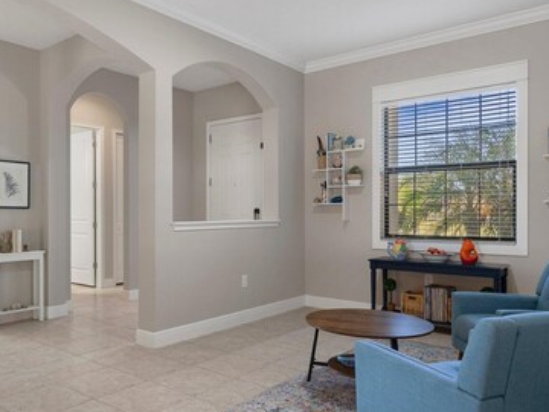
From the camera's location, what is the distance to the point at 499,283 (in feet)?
14.5

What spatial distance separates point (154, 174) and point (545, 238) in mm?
3376

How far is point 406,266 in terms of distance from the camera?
480 cm

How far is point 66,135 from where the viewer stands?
517cm

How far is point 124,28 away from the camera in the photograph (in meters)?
3.71

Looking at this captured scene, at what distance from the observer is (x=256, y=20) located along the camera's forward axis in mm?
4522

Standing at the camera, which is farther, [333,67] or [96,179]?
[96,179]

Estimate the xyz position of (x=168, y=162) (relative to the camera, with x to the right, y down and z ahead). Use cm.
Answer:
(-92, -37, 413)

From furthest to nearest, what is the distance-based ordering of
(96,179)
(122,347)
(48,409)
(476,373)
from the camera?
(96,179) → (122,347) → (48,409) → (476,373)

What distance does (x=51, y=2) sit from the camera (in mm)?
3169

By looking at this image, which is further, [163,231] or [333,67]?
[333,67]

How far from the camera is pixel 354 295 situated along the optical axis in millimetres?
5466

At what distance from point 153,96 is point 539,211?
3.44 metres

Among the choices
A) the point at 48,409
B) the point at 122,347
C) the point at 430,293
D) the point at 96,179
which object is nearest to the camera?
the point at 48,409

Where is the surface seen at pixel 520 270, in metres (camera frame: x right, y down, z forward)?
(2.15, 0.58, 4.61)

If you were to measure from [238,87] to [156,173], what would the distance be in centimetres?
283

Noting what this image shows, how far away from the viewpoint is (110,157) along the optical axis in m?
6.83

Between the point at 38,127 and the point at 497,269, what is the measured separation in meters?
4.71

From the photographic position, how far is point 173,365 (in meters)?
3.52

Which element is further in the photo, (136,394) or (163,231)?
(163,231)

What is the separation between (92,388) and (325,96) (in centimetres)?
404

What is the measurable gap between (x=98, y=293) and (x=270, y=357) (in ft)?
11.7

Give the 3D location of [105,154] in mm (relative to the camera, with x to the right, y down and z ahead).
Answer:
(-2438, -738, 6781)
